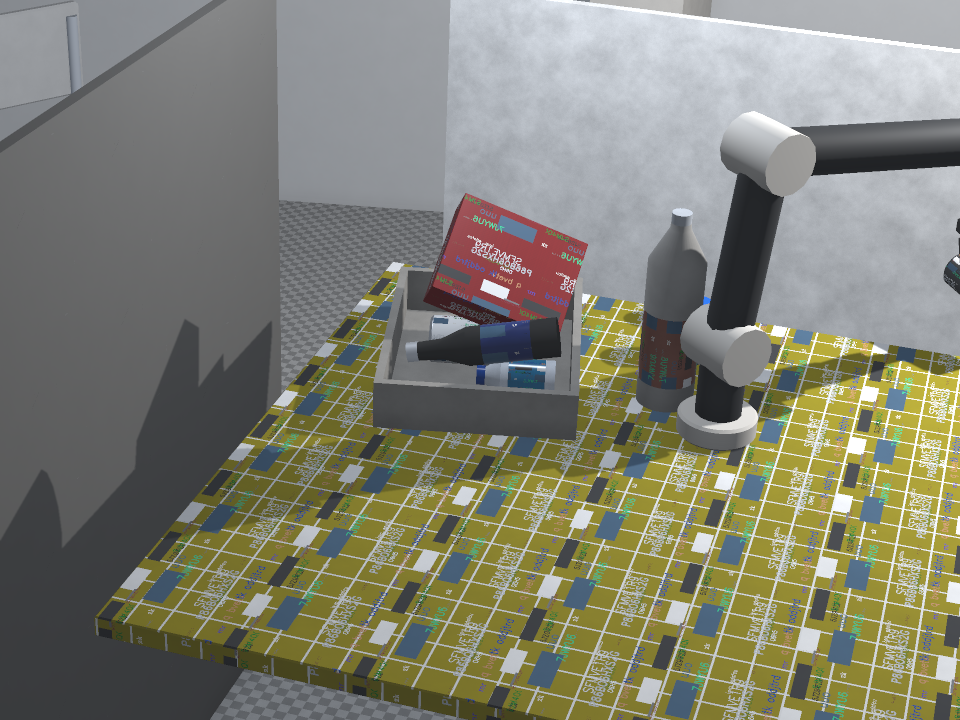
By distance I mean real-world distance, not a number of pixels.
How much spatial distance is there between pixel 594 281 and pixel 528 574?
1.190 metres

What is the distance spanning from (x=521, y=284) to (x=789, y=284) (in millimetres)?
753

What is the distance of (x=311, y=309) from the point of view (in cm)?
485.9

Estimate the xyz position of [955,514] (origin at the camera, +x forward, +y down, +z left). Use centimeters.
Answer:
(257.7, 21.5, -66.3)

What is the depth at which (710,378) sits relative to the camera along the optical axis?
2681 mm

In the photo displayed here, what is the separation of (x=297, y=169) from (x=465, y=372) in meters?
2.669

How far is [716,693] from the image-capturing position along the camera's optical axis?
2.204 meters

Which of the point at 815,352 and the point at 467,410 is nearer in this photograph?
the point at 467,410

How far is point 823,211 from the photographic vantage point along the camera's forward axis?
10.857 ft

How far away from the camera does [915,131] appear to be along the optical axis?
2634 millimetres

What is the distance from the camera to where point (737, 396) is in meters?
2.696

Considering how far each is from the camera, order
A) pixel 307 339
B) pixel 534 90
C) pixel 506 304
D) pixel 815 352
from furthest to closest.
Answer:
1. pixel 307 339
2. pixel 534 90
3. pixel 815 352
4. pixel 506 304

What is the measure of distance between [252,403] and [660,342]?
2.898 ft

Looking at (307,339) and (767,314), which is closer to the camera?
(767,314)

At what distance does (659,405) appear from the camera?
110.08 inches

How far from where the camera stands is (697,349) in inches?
105.11

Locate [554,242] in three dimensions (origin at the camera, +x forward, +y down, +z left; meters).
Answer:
(2.876, -0.183, -0.116)
